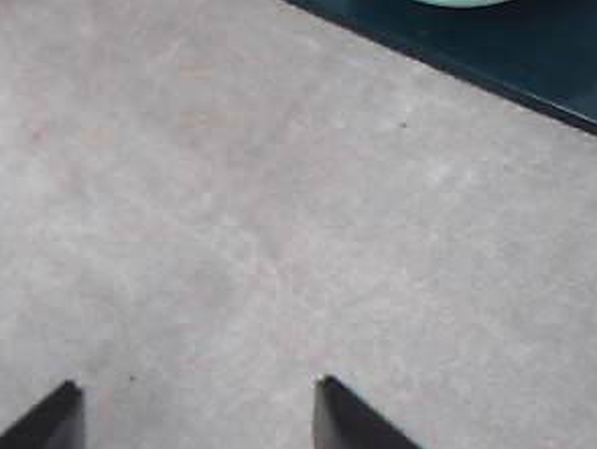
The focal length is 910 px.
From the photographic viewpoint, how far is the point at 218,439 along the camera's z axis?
33.1 cm

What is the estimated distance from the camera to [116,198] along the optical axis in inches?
14.89

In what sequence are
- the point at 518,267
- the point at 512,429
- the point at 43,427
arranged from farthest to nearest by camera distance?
the point at 518,267 > the point at 512,429 > the point at 43,427

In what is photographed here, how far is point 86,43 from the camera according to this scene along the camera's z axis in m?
0.415

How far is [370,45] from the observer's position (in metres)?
0.384

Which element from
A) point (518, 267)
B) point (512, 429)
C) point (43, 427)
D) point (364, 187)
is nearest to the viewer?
point (43, 427)

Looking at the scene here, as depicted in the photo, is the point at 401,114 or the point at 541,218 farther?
the point at 401,114

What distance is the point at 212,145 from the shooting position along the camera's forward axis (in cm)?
37.9

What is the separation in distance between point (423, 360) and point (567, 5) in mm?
152

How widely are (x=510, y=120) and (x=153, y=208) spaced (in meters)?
0.144

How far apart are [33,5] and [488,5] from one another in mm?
216

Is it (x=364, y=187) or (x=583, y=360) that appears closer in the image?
(x=583, y=360)

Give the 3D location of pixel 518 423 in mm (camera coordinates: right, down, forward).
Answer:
(71, 65, 314)

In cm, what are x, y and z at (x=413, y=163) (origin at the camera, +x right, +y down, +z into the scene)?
(4.4, -2.4, 35.8)

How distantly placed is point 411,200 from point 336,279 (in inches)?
1.64

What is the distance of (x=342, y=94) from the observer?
0.377 metres

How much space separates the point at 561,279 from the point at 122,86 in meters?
0.199

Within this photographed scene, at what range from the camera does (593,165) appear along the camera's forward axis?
343 mm

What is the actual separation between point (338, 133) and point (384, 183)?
0.030m

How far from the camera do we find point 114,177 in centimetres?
38.2

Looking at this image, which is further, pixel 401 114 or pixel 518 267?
pixel 401 114

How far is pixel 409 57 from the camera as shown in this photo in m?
0.378

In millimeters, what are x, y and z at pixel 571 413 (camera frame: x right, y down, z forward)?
(87, 61, 312)
